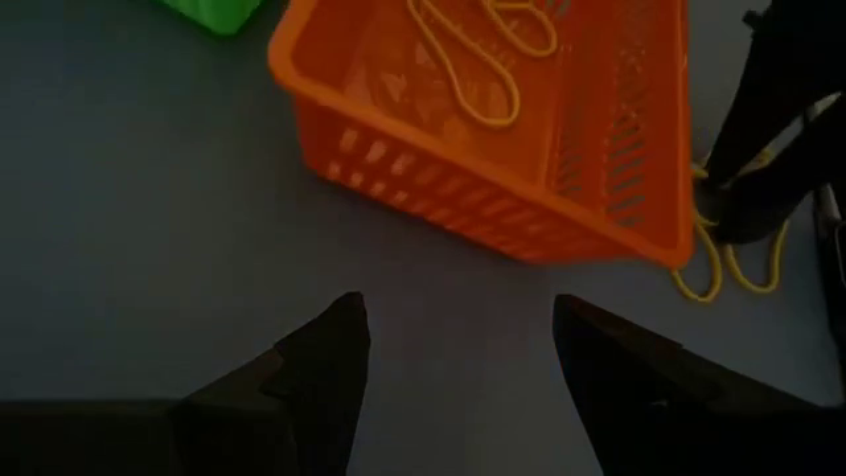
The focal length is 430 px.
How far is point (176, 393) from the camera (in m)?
0.110
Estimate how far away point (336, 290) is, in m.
0.134
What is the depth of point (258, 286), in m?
0.126
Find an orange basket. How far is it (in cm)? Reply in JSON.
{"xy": [598, 127], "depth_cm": 16.2}
